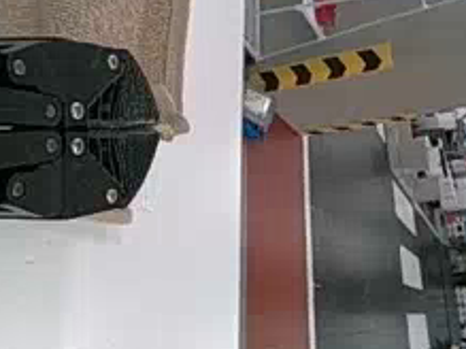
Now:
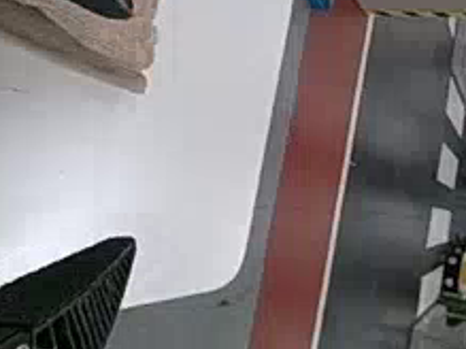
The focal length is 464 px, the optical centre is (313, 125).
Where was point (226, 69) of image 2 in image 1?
[192, 207]
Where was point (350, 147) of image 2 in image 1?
[310, 269]
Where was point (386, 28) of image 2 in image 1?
[321, 145]
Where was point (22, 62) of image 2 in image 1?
[14, 234]
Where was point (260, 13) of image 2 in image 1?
[215, 152]
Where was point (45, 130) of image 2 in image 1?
[38, 296]
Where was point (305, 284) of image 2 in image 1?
out of view
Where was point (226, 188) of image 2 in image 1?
[209, 325]
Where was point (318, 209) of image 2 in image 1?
[291, 343]
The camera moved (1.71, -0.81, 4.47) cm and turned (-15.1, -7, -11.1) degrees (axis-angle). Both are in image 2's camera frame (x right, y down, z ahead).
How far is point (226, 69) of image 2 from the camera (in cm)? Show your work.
Match in image 1: (192, 207)
Lens distortion: small
Without the rotation = (192, 207) rotated by (15.1, 7, 11.1) degrees = (250, 65)
Disparity in x = 250 - 226 = 24 px
Pixels from centre = 250 - 313 = -63 px
Depth = (focal length * move right - pixels from centre * move ahead) / disparity = (464 * 1.71 - (-63) * 4.47) / 24 = (793.44 - (-281.61)) / 24 = 1075.05 / 24 = 44.8 cm
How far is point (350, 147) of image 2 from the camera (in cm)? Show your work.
Match in image 1: (310, 269)
Lens distortion: small
Without the rotation = (310, 269) rotated by (15.1, 7, 11.1) degrees = (351, 146)
Disparity in x = 351 - 350 = 1 px, too small to triangulate
Estimated depth ~ 318.2 cm
